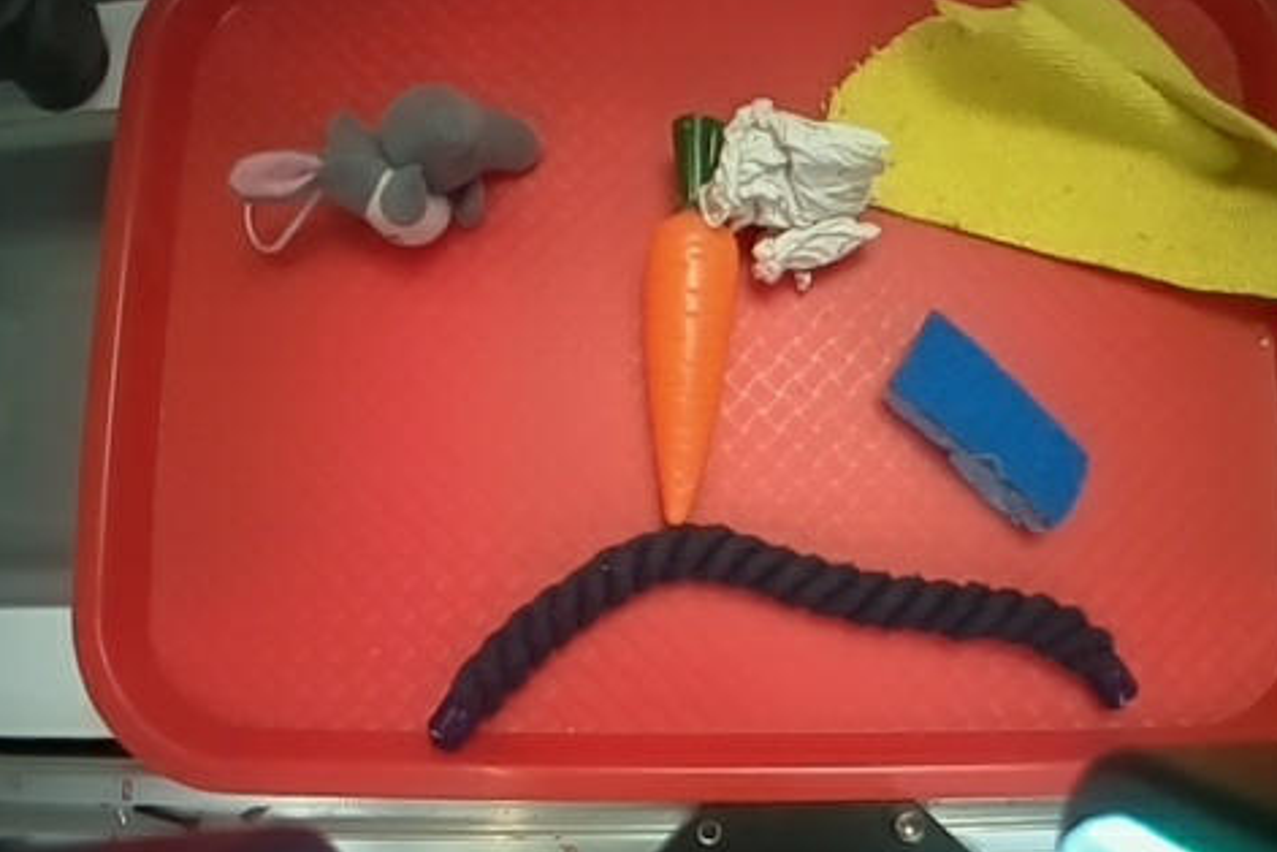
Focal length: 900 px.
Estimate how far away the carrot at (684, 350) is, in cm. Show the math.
Physical span: about 12.5 cm
Edge pixels: (670, 522), (704, 119)
Span in pixels = sqrt((704 - 670)^2 + (522 - 119)^2) = 404 px
Depth = focal length * physical span / span in pixels = 900 * 12.5 / 404 = 27.8 cm
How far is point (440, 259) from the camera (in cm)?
29.4
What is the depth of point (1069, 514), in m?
0.290
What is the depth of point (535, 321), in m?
0.293
